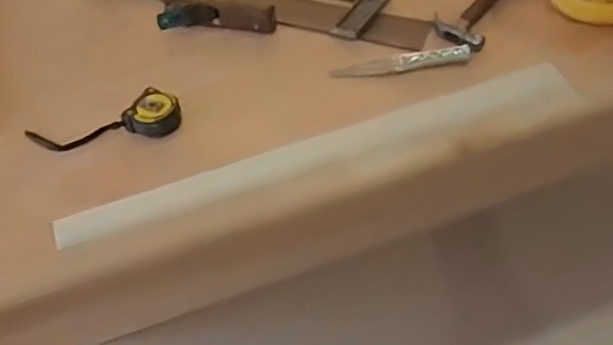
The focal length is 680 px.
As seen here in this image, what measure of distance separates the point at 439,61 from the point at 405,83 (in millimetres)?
59

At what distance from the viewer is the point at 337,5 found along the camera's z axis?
1092 millimetres

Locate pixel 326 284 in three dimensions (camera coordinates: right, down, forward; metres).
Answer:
(0.024, 0.130, 0.786)

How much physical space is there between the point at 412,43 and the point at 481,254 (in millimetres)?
376

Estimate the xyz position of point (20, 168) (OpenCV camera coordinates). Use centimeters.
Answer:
(-38.9, -0.5, 92.7)

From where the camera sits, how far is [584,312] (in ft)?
2.394

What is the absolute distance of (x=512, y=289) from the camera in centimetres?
75.6

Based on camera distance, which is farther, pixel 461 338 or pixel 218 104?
pixel 218 104

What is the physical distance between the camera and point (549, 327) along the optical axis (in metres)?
0.730

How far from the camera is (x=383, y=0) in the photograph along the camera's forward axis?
1.075 metres

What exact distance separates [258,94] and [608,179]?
492 mm

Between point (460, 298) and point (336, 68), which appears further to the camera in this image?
point (336, 68)

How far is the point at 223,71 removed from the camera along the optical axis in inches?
39.91

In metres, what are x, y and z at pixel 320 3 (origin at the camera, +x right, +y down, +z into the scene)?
(0.023, -0.272, 1.097)

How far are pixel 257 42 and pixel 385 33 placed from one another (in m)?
0.197

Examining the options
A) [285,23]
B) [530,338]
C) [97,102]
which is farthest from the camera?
[285,23]

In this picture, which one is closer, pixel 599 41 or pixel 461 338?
pixel 461 338

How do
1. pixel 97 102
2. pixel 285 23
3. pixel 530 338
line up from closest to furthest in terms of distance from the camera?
1. pixel 530 338
2. pixel 97 102
3. pixel 285 23

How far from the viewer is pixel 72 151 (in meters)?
0.940

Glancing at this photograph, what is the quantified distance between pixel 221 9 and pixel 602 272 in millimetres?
662

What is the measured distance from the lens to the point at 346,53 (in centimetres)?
103.1

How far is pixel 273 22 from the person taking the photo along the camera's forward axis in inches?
41.50

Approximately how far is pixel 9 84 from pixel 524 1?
0.803 meters
